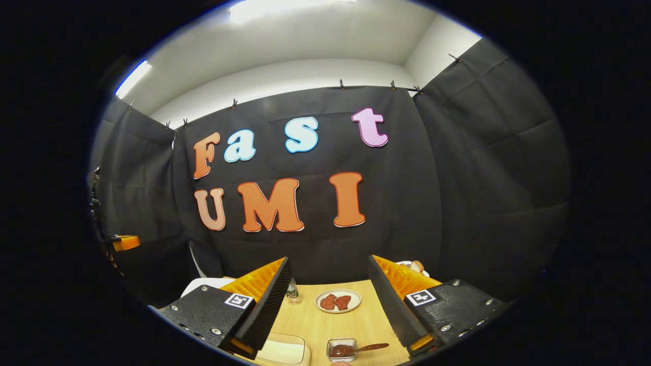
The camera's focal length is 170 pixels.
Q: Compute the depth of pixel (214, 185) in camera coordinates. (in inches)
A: Maybe 32.2 inches.
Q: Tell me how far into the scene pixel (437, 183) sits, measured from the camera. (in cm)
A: Approximately 74.2 centimeters.
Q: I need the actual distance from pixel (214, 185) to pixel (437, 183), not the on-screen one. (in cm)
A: It comes to 128.7 centimeters.
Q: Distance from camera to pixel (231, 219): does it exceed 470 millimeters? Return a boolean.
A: true
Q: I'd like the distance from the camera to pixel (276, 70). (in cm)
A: That's 108.3 centimeters.
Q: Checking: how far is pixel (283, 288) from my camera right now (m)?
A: Looks like 0.107 meters.
